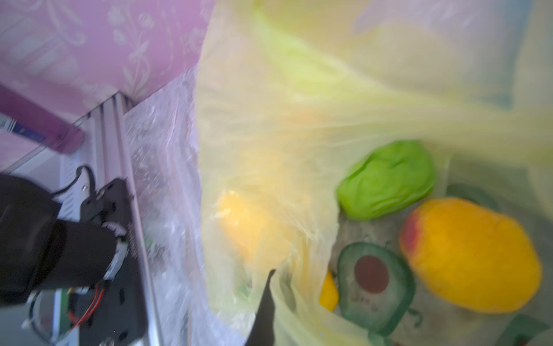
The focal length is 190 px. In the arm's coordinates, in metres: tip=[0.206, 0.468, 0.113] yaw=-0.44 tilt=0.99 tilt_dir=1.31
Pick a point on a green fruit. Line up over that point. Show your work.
Green fruit: pixel (392, 178)
Where the gripper would land: (303, 279)
Error right in the picture ≈ 0.076 m
Error up in the picture ≈ 0.058 m
Picture right, in the arm's axes = (cos(yaw), sin(yaw)) = (cos(-0.44), sin(-0.44)) = (0.905, -0.426)
Picture up, in the arm's axes = (-sin(yaw), cos(yaw)) = (0.426, 0.905)
Move = error right × picture right + error up × picture up = 0.076 × (0.905, -0.426) + 0.058 × (0.426, 0.905) = (0.093, 0.020) m
Goal = tip + move = (0.206, 0.468) + (0.093, 0.020) = (0.299, 0.488) m
Distance to move = √(0.093² + 0.020²) = 0.095 m
Lined up before moving (within 0.02 m)? 0.095 ≥ 0.02, so no
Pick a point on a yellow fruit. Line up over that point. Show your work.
Yellow fruit: pixel (469, 251)
Where the gripper would land: (303, 279)
Error right in the picture ≈ 0.104 m
Error up in the picture ≈ 0.011 m
Picture right, in the arm's axes = (cos(yaw), sin(yaw)) = (cos(-0.44), sin(-0.44)) = (0.905, -0.426)
Picture up, in the arm's axes = (-sin(yaw), cos(yaw)) = (0.426, 0.905)
Move = error right × picture right + error up × picture up = 0.104 × (0.905, -0.426) + 0.011 × (0.426, 0.905) = (0.099, -0.034) m
Goal = tip + move = (0.206, 0.468) + (0.099, -0.034) = (0.305, 0.434) m
Distance to move = √(0.099² + (-0.034)²) = 0.105 m
Lined up before moving (within 0.02 m)? 0.105 ≥ 0.02, so no
